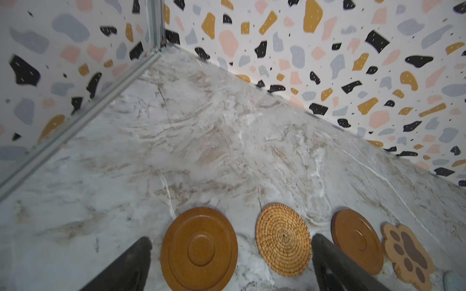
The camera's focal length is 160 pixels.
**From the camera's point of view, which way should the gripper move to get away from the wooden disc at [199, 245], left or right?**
right

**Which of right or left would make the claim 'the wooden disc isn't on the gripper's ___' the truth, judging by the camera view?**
right

